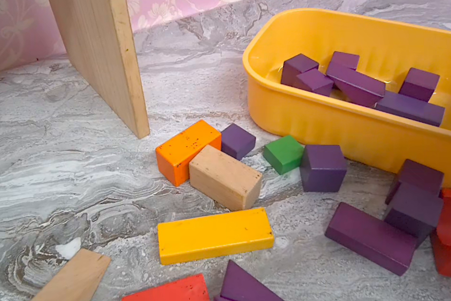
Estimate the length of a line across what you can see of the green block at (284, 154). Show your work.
Actual size ≈ 3.6 cm
Endpoints: (269, 162), (302, 146)
Size in pixels = √((302 - 269)² + (162 - 146)²) = 37 px
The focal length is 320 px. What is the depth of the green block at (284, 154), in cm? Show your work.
Depth = focal length × actual size / size in pixels = 320 × 3.6 / 37 = 31.1 cm
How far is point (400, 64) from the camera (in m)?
0.367
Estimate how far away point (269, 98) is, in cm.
30.5
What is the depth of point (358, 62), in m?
0.370
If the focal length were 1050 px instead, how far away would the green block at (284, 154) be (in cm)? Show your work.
Depth = focal length × actual size / size in pixels = 1050 × 3.6 / 37 = 102.2 cm
